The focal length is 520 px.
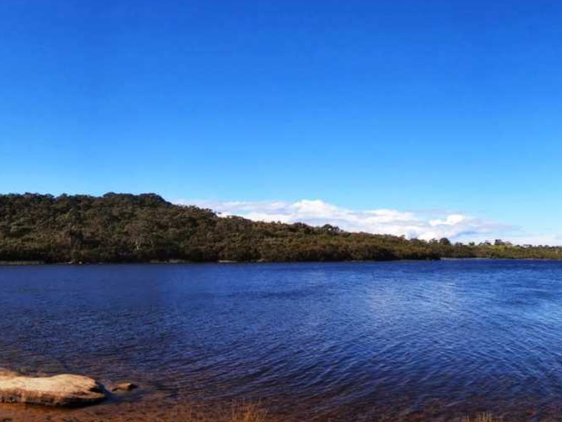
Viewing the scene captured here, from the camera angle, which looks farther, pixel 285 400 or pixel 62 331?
pixel 62 331

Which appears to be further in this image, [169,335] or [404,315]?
[404,315]

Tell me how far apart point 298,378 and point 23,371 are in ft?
31.8

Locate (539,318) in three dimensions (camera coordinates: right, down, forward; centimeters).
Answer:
(1606, 675, 3324)

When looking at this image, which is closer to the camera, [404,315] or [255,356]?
[255,356]

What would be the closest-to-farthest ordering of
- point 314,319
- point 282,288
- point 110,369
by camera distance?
point 110,369 < point 314,319 < point 282,288

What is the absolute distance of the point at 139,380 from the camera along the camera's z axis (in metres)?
17.2

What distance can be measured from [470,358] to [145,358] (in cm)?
1310

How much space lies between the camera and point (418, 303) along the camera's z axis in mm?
41974

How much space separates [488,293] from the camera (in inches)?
2051

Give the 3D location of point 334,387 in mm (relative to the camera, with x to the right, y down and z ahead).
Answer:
(1686, 5597, 16556)

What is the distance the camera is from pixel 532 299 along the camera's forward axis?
4582 cm

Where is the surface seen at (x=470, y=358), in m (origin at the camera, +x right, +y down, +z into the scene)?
(7.58, 5.94, 21.19)

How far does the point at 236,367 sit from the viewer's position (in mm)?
19205

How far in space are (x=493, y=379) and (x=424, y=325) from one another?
12270 millimetres

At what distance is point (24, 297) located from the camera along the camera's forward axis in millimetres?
44652

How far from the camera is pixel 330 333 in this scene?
1050 inches

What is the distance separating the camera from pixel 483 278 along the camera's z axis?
76.6 m

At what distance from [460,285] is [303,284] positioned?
18.7m

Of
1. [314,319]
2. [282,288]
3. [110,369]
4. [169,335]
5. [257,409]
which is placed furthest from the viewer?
[282,288]

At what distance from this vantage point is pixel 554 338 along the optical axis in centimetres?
2602

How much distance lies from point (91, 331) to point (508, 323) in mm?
23716

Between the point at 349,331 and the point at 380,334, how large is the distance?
176 centimetres
